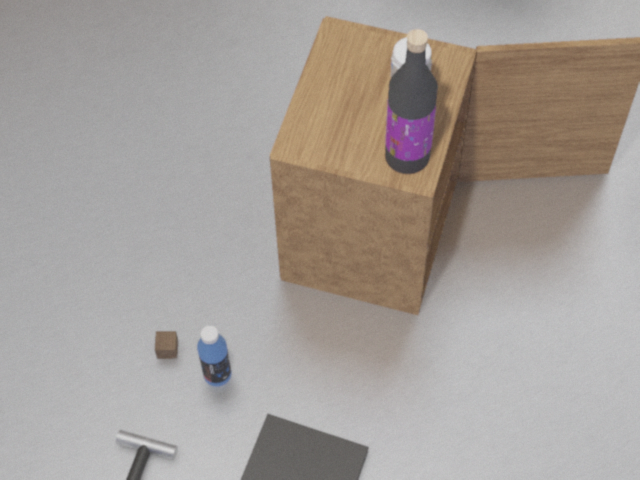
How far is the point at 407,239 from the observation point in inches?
83.35

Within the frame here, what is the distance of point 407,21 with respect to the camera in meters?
2.72

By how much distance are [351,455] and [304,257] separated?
1.244 ft

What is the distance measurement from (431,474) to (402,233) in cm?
44.2

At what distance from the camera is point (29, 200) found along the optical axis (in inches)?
98.10

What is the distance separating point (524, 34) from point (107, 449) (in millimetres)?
1285

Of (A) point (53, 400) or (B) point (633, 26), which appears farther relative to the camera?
(B) point (633, 26)

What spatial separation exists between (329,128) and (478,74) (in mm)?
323

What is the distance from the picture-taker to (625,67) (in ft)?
7.23

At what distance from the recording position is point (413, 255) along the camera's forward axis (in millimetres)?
2157

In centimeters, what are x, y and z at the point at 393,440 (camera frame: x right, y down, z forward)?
(13.4, 36.5, 221.2)

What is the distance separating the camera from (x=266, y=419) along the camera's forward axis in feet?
7.24

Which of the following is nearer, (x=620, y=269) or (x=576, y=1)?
(x=620, y=269)

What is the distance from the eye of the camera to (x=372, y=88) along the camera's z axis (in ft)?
6.89

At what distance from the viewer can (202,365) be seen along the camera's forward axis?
7.263ft

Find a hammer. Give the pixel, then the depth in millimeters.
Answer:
(144, 451), 2182 millimeters

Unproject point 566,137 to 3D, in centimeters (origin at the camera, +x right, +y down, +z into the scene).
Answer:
(48.4, -20.1, 238.2)

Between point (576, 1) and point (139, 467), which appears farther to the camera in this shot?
point (576, 1)
